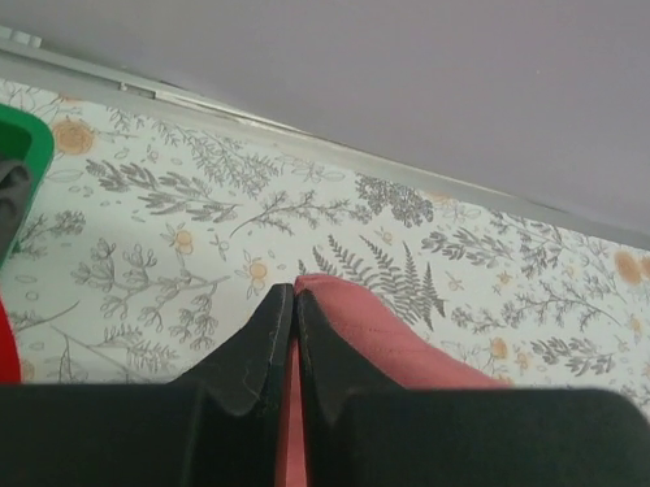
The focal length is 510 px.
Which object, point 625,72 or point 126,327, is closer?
point 126,327

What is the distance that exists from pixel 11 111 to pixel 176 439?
30.0cm

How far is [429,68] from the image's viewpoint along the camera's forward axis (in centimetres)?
39.0

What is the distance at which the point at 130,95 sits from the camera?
15.20 inches

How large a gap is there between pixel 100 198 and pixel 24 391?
0.332m

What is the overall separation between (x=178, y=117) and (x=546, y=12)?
27.2 centimetres

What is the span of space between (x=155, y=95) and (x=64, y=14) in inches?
3.32

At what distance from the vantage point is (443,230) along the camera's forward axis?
471 mm

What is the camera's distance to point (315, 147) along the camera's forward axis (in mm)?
449

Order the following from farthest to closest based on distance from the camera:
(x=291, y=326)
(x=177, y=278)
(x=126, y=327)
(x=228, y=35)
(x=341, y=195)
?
(x=341, y=195) → (x=228, y=35) → (x=177, y=278) → (x=126, y=327) → (x=291, y=326)

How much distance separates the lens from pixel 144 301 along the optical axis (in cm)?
32.3

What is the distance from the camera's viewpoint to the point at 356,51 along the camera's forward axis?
376 millimetres

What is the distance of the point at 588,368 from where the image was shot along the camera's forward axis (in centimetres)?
48.7

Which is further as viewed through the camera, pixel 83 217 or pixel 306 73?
pixel 306 73

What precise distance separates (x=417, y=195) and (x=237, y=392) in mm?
415

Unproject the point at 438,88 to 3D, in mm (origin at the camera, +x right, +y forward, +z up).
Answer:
(91, 412, 124)

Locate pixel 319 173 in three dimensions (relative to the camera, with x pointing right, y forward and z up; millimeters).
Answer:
(-5, 429, 59)

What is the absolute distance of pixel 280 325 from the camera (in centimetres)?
11.0

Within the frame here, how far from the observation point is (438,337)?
0.421 m

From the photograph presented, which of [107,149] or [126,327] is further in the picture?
[107,149]

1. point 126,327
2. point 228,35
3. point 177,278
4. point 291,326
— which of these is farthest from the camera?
point 228,35

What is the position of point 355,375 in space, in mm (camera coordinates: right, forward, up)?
(5, 84, -22)

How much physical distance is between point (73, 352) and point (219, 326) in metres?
0.091
